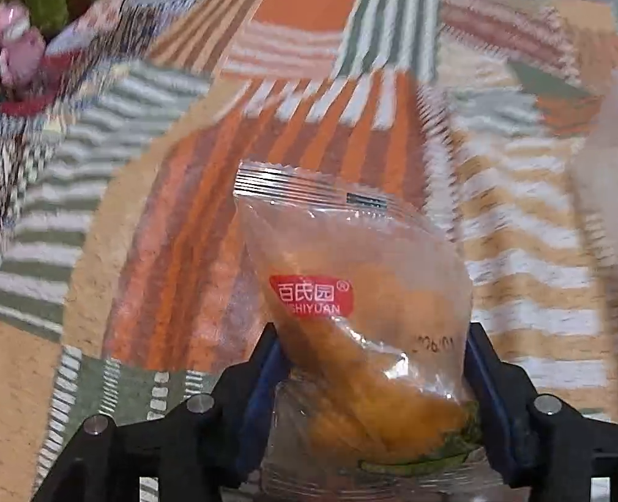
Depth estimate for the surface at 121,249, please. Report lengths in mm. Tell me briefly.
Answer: Depth: 205 mm.
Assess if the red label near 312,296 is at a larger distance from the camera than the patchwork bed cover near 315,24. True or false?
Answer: false
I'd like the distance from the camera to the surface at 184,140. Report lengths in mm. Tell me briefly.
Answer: 250 mm.
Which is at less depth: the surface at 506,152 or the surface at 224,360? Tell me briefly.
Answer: The surface at 224,360 is in front.
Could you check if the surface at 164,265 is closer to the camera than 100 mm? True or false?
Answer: false
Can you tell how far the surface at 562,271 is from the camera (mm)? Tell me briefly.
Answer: Around 145 mm.
